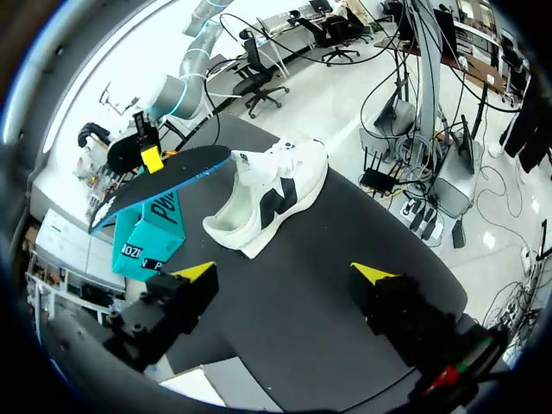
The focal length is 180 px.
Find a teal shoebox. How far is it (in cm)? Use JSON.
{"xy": [150, 233], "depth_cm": 39.8}
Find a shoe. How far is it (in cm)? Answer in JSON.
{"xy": [279, 181], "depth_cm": 32.2}
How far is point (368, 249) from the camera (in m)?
0.274
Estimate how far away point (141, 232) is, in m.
0.378
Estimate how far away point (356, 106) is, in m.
1.516
